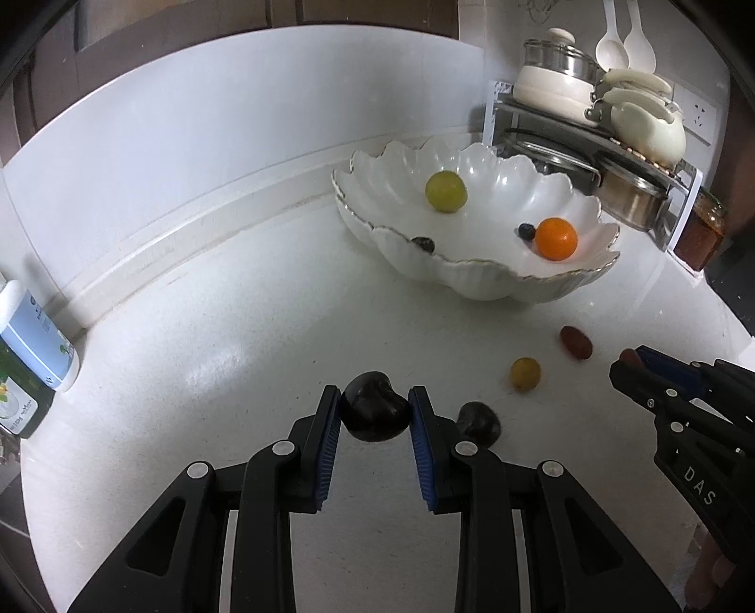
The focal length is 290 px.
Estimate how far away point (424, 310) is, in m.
0.224
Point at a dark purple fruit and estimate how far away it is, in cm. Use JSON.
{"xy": [373, 411], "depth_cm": 9.8}
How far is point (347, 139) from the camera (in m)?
0.350
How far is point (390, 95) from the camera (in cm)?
33.7
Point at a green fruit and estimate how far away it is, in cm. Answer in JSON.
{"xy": [444, 190], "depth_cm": 28.3}
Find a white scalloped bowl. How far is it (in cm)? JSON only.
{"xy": [399, 173], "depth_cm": 31.3}
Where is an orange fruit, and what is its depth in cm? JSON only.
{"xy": [557, 239], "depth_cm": 22.9}
